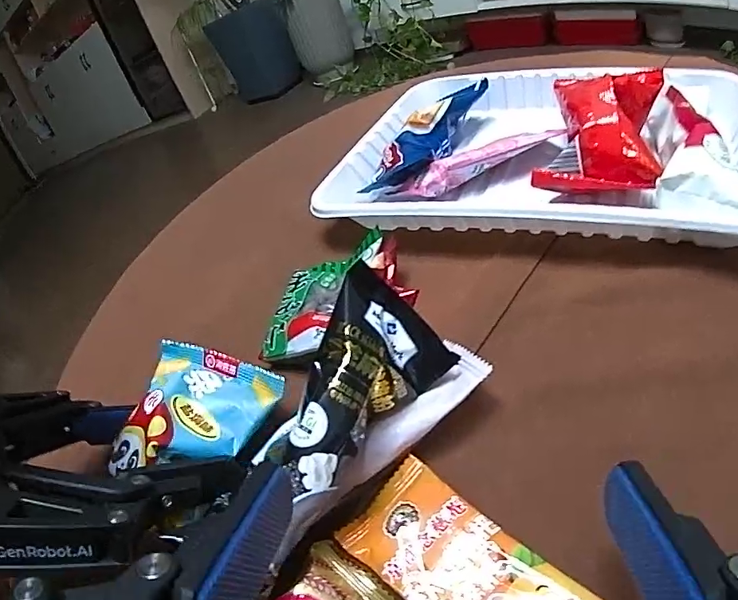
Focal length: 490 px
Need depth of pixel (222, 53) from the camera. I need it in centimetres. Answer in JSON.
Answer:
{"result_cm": 212.7}
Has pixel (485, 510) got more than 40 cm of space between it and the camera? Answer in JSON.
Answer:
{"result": false}
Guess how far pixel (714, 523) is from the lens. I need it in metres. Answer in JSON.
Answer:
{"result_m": 0.114}
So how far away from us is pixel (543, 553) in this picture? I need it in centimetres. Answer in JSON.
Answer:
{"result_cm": 13.4}
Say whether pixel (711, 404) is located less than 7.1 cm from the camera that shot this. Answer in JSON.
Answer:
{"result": false}
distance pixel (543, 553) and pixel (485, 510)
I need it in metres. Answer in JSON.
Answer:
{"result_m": 0.027}
